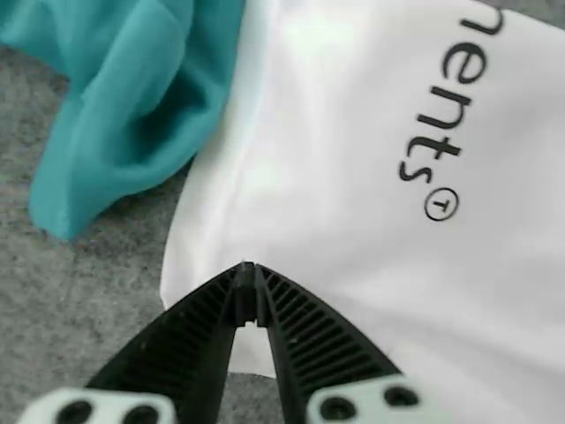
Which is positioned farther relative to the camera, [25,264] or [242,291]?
[25,264]

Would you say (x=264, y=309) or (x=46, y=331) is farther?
(x=46, y=331)

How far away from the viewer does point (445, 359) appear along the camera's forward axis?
0.467 ft

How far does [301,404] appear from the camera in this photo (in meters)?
0.078

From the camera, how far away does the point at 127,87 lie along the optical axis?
0.088 metres

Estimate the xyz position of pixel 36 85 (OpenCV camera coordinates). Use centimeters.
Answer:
(-7.7, -4.0, 13.2)

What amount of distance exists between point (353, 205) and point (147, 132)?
0.071 meters

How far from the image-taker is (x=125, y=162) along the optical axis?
0.314ft

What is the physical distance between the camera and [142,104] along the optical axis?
97 mm

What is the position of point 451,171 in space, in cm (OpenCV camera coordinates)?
(6.1, -1.3, 13.9)

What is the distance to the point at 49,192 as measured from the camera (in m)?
0.127

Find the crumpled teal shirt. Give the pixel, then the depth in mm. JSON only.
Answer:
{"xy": [132, 96], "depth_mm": 90}

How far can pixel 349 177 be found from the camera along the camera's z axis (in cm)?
13.7

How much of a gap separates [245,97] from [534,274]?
0.119m

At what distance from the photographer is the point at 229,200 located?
139 millimetres

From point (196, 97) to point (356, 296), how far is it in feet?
0.274

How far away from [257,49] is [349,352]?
0.315ft
